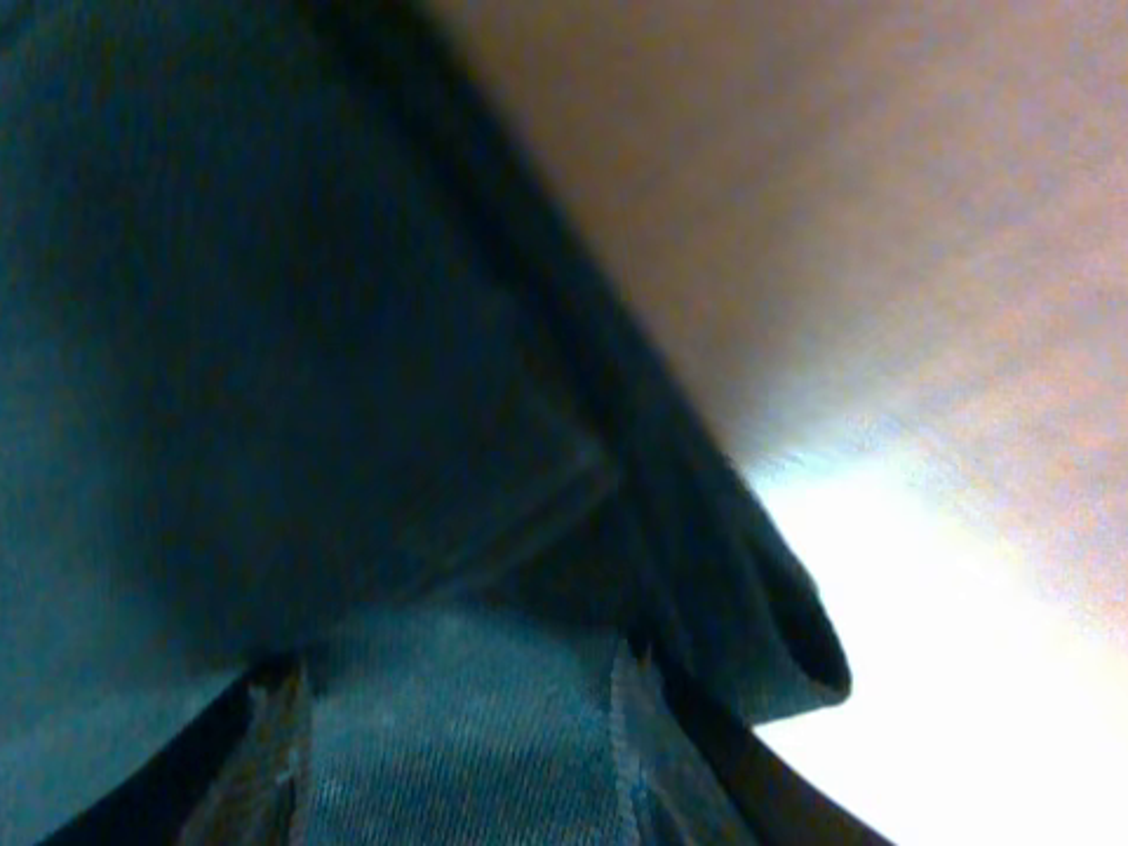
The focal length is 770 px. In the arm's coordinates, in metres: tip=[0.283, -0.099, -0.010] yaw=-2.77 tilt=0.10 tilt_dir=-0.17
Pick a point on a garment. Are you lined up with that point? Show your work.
Garment: pixel (193, 384)
Going straight down, the gripper lands at: (461, 684)
Gap right in the image ≈ -0.031 m
Gap up in the image ≈ 0.040 m
Image right, in the arm's axes = (cos(yaw), sin(yaw)) = (cos(-2.77), sin(-2.77)) = (-0.932, -0.363)
Image up, in the arm's axes = (-sin(yaw), cos(yaw)) = (0.363, -0.932)
Move = gap right · image right + gap up · image up = -0.031 · (-0.932, -0.363) + 0.040 · (0.363, -0.932) = (0.043, -0.026) m
New position = tip + move = (0.283, -0.099) + (0.043, -0.026) = (0.326, -0.125) m
Length of the move = √(0.043² + (-0.026)²) = 0.050 m
Lined up (within 0.02 m)? 0.050 ≥ 0.02, so no
